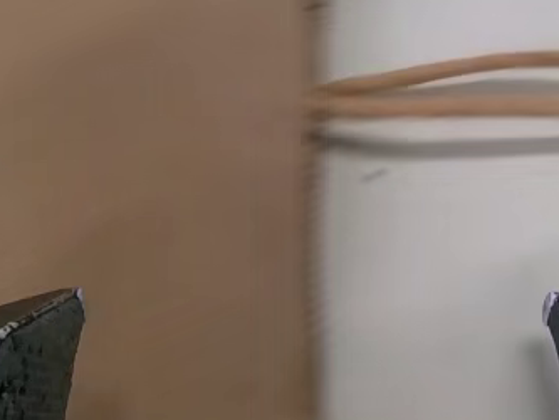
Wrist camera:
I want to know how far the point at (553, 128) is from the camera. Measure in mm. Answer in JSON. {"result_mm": 120}
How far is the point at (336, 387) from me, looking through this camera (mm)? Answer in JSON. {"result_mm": 109}
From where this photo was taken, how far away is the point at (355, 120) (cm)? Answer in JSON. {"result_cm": 13.5}
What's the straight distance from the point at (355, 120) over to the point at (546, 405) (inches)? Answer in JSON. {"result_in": 2.5}
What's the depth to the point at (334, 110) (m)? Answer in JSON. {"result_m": 0.136}
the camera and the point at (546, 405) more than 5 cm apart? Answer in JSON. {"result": true}
